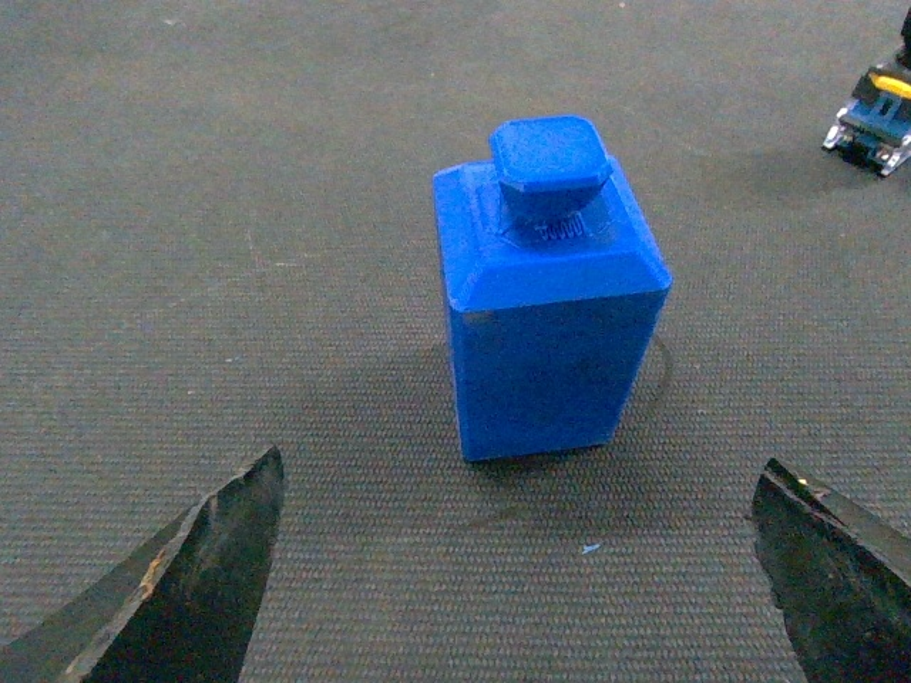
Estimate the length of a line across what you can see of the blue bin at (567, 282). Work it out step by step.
Physical size: about 4.7 cm
Edge pixels: (445, 296), (667, 272)
Size in pixels = sqrt((667 - 445)^2 + (296 - 272)^2) = 223 px
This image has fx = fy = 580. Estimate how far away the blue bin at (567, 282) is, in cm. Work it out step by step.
Distance from the camera = focal length * physical size / size in pixels = 580 * 4.7 / 223 = 12.2 cm
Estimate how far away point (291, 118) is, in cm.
30.4
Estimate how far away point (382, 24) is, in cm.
37.9
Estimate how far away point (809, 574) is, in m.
0.09
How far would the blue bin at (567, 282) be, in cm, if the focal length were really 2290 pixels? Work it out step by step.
Distance from the camera = focal length * physical size / size in pixels = 2290 * 4.7 / 223 = 48.3 cm
